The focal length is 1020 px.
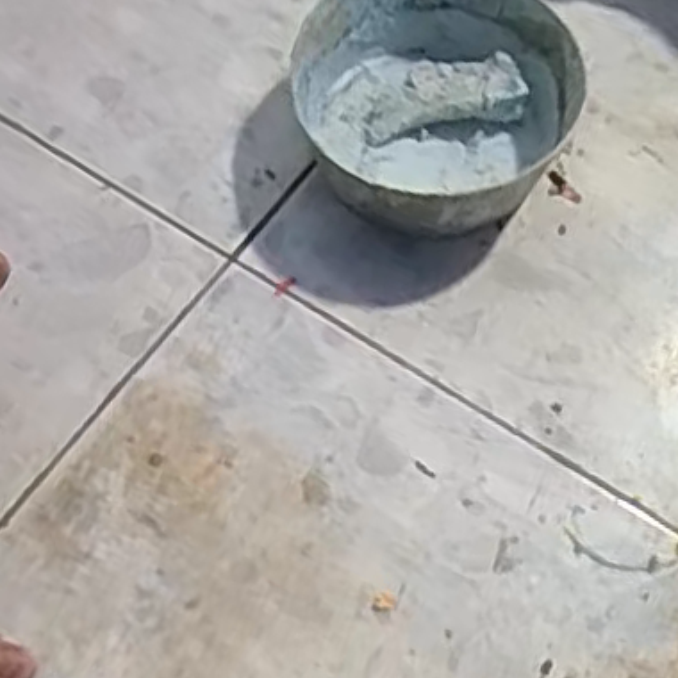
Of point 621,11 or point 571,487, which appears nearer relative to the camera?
point 571,487

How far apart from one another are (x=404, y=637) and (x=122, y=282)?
28.3 cm

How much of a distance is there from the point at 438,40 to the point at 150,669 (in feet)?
1.514

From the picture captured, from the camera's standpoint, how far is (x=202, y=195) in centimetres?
68.5

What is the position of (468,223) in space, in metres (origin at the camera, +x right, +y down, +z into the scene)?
(0.084, -0.075, 0.661)

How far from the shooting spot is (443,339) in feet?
2.082

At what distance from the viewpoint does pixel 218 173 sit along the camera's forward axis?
694 mm

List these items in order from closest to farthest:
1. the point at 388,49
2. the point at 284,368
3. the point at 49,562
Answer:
the point at 49,562 < the point at 284,368 < the point at 388,49

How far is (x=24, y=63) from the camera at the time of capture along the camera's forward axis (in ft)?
2.420

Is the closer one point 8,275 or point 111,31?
point 8,275

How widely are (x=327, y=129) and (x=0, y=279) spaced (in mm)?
236

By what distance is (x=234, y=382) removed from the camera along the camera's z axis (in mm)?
624

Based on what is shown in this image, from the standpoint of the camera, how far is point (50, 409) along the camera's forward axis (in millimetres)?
616

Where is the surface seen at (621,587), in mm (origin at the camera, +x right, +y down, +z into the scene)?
(160, 141, 563)

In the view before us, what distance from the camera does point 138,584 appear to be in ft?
1.856

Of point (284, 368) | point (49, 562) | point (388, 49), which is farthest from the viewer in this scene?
point (388, 49)

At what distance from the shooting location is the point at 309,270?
0.658 meters

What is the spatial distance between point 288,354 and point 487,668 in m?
0.220

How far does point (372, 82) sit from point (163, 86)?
147 mm

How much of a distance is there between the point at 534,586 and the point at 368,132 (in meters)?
0.324

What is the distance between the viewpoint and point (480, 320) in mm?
641

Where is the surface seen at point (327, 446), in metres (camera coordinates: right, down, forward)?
(-0.007, 0.064, 0.603)

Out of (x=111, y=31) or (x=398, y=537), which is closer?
(x=398, y=537)
